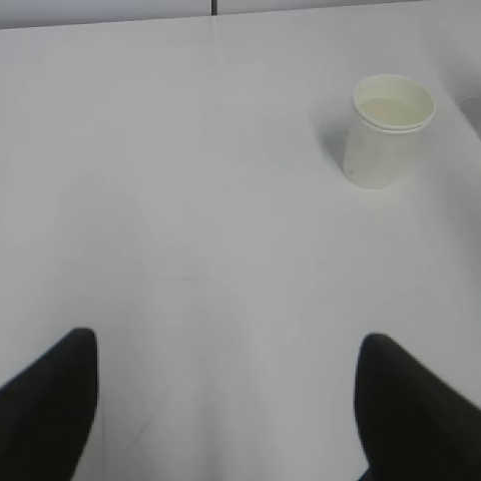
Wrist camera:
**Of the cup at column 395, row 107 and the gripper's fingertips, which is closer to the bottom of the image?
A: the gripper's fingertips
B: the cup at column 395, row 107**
A

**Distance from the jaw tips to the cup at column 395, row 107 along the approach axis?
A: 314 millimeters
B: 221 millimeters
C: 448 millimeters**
A

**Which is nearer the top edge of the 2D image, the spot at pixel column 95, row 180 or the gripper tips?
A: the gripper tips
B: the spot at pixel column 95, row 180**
B

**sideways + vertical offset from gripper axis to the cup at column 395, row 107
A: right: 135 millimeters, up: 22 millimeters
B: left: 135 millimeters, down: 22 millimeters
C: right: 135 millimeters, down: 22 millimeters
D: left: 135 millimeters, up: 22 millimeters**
A

